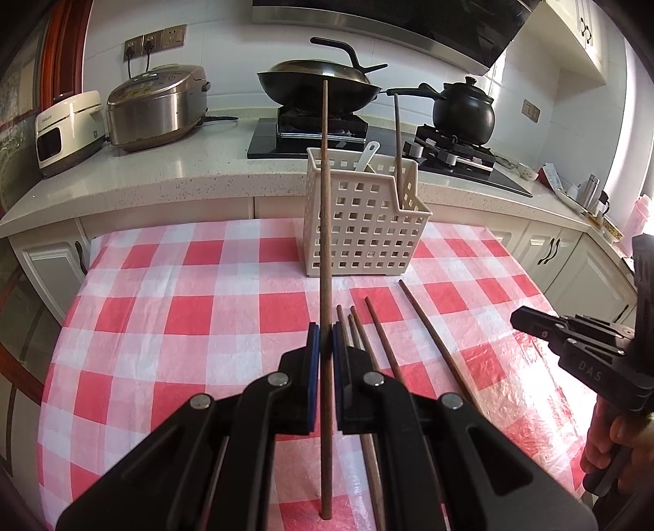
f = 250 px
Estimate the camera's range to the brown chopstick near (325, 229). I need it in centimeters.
16.3 centimeters
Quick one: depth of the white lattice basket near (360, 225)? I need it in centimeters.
28.3 centimeters
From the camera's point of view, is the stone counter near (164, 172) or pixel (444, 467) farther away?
the stone counter near (164, 172)
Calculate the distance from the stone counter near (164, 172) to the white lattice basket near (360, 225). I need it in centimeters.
33.5 centimeters
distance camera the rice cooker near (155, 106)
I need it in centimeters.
37.8 centimeters
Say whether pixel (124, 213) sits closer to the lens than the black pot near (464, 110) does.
yes
